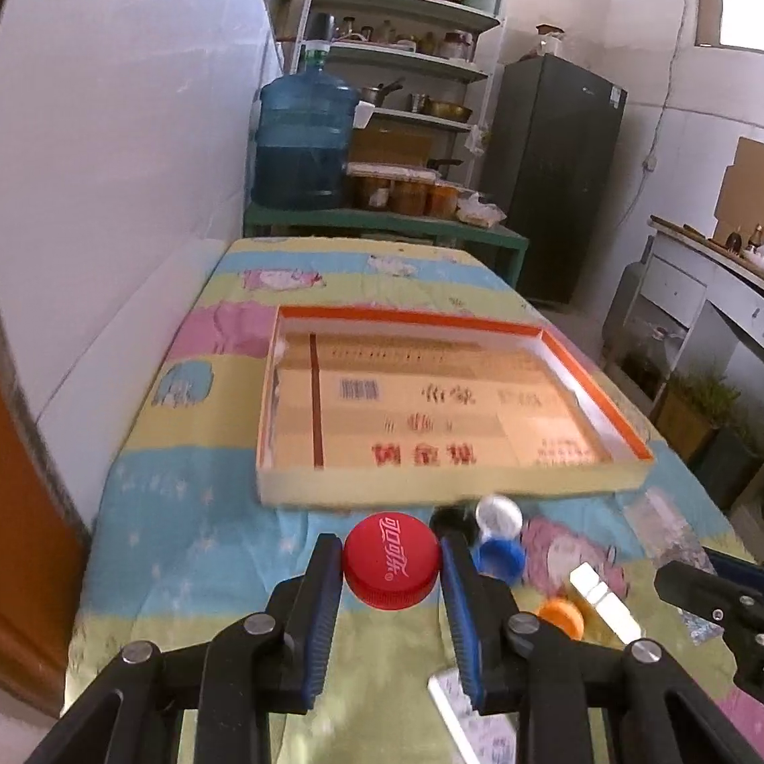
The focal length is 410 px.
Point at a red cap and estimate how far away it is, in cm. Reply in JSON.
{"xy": [392, 552], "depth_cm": 11.8}
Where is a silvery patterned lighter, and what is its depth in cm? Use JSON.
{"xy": [485, 743], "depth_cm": 14.1}
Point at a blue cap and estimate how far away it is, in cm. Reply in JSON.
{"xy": [500, 558], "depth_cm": 22.9}
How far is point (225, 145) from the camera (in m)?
0.532
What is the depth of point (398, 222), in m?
0.999
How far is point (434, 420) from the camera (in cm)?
32.3
